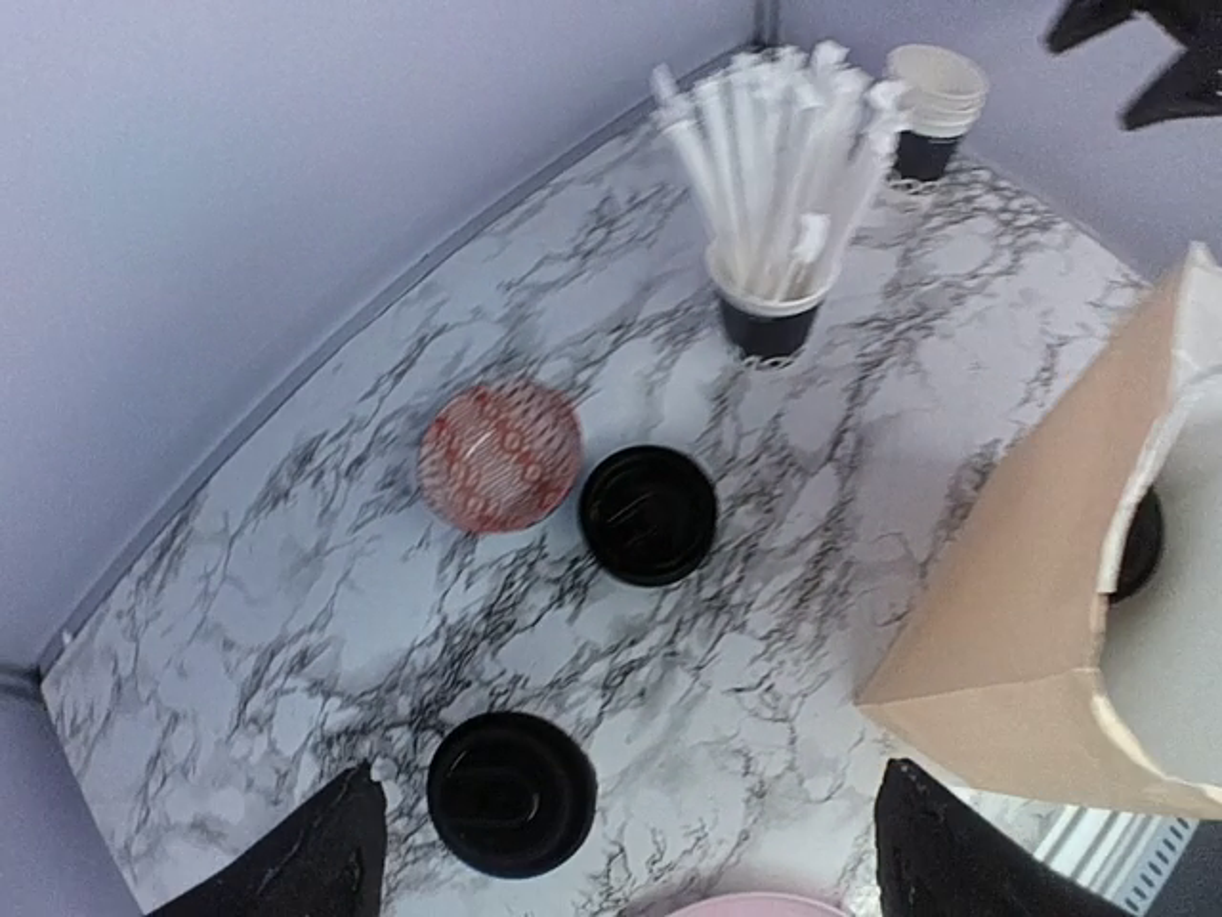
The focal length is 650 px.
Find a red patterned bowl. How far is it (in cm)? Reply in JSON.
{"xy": [503, 447], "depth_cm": 47.1}
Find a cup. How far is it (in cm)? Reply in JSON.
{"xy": [948, 86], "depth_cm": 43.3}
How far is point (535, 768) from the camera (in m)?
0.284
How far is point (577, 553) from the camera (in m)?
0.447
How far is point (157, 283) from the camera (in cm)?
40.5
